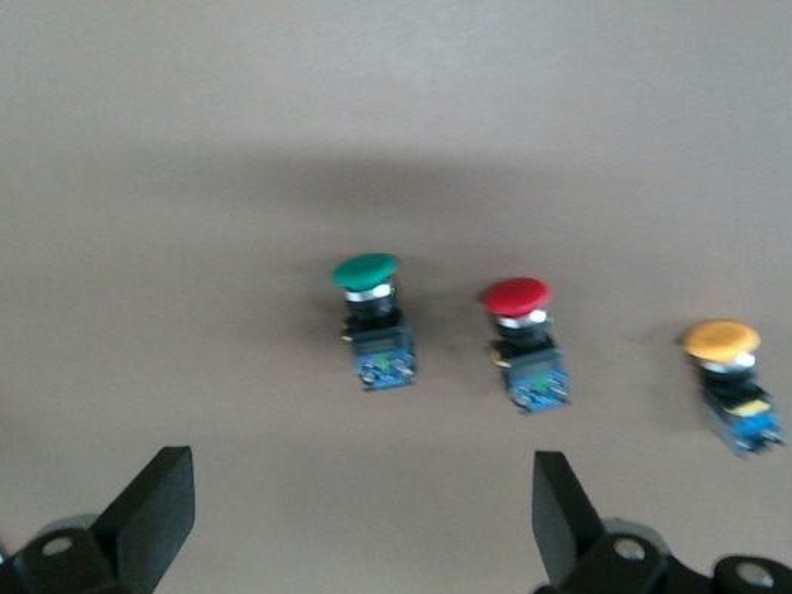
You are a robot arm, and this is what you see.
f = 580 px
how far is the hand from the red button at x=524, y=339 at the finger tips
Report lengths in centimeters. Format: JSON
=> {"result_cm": 20.2}
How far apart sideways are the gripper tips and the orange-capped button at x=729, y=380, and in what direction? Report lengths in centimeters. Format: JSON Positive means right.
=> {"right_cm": 21.1}
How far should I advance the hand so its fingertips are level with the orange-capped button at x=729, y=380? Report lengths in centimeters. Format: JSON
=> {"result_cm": 18.6}
